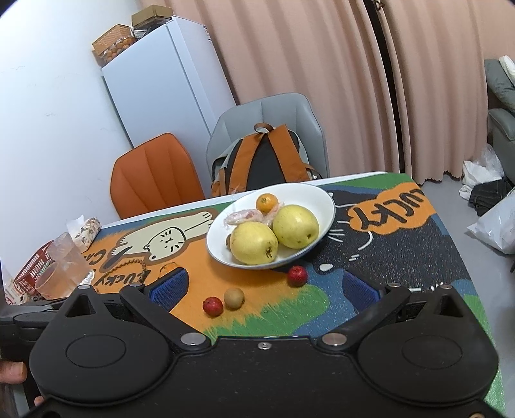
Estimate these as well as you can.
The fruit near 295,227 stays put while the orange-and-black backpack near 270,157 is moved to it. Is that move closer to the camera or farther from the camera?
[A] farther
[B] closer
[B]
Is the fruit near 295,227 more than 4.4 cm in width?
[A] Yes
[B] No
[A]
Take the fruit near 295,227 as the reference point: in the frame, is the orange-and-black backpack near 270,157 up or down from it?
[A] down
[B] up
[B]
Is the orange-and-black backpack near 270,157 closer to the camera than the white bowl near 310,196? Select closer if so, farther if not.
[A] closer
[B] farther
[B]
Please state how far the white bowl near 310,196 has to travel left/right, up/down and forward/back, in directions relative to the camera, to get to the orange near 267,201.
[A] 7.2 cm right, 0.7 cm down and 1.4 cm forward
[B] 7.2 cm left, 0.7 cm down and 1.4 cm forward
[B]
